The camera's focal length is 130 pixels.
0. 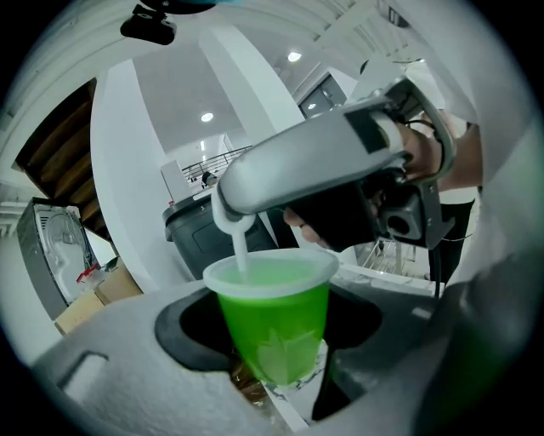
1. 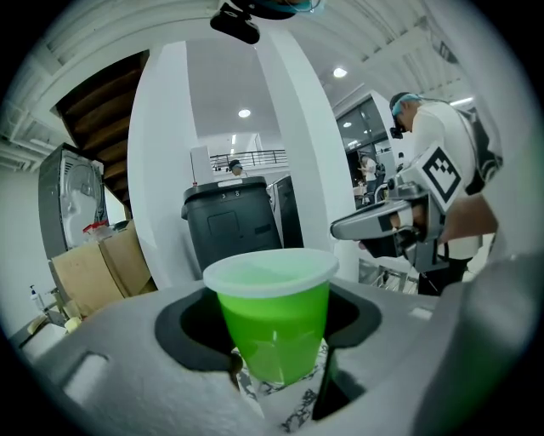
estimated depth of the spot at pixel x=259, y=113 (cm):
432.5
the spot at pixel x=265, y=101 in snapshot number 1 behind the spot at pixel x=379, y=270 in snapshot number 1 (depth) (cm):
293.1
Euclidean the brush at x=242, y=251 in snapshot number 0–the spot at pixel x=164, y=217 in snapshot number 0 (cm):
72.1
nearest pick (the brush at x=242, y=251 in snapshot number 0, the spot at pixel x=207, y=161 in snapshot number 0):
brush at x=242, y=251 in snapshot number 0
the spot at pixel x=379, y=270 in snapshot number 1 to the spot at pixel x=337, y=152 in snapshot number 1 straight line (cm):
125.0
